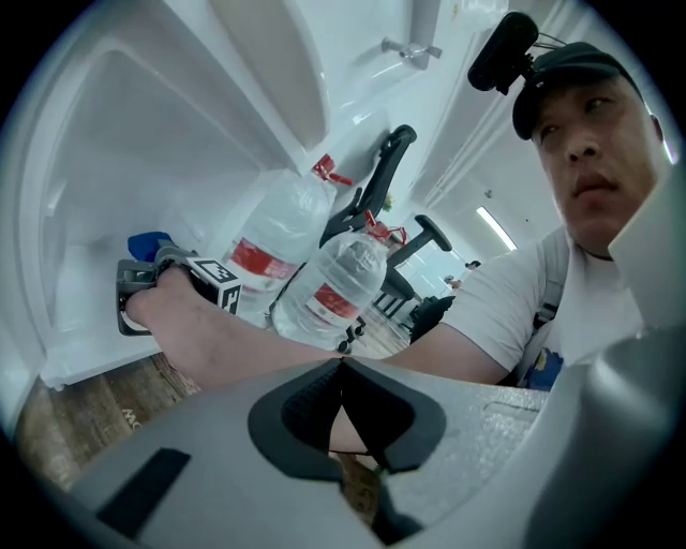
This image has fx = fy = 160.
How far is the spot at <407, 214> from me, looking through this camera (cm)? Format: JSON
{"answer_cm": 359.1}
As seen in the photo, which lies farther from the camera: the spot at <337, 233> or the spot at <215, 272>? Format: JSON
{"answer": "spot at <337, 233>"}
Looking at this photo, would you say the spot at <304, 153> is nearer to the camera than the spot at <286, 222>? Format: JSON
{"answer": true}
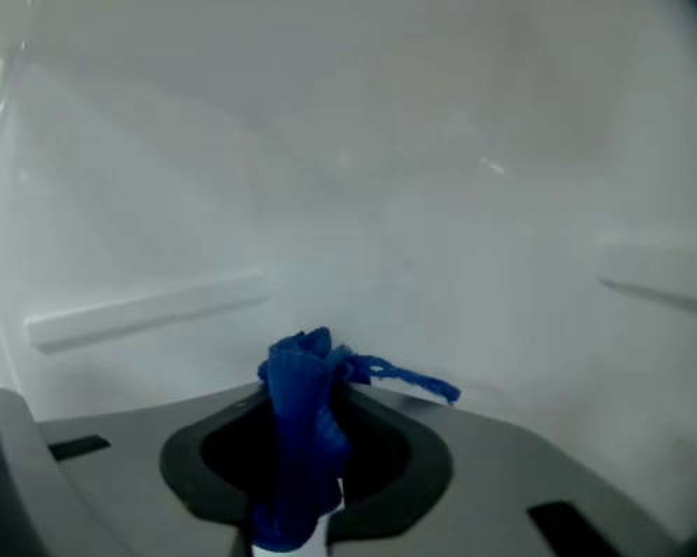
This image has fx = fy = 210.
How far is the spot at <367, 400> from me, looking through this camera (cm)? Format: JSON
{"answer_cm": 8.0}
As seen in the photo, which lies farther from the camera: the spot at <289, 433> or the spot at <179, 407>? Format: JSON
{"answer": "spot at <289, 433>"}
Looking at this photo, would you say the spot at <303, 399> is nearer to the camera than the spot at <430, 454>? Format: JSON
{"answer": false}
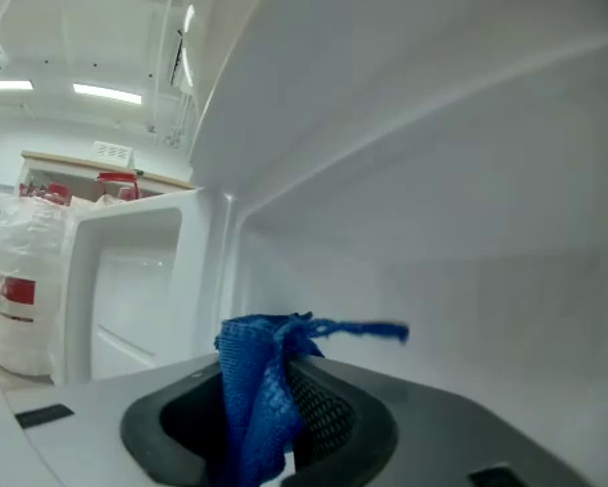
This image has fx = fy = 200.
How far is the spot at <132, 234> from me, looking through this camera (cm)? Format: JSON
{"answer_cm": 18.8}
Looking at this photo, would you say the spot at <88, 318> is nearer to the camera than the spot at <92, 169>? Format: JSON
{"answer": true}
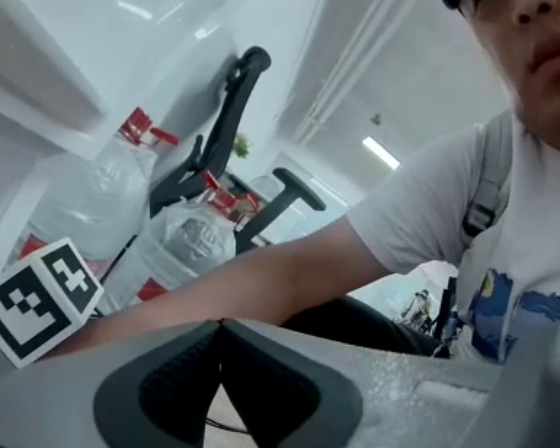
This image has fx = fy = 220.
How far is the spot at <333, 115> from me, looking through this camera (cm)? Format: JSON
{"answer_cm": 319.6}
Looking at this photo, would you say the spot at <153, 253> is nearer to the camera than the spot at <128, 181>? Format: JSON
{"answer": false}
